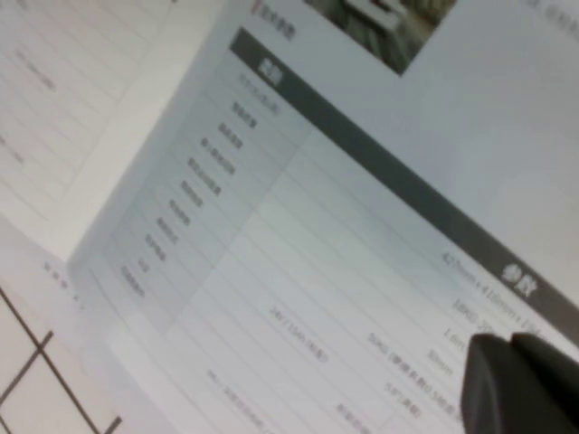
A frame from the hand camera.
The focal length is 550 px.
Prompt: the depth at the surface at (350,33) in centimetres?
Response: Its depth is about 18.1 centimeters.

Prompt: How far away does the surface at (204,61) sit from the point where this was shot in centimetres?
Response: 20.3 centimeters.

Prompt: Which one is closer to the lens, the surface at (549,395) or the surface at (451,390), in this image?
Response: Closer: the surface at (549,395)

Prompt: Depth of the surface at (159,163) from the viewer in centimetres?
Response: The camera is 21.1 centimeters from the surface at (159,163).

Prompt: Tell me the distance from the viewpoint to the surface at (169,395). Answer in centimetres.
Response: Depth: 20.8 centimeters.

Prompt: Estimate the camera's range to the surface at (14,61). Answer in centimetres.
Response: 23.7 centimeters.

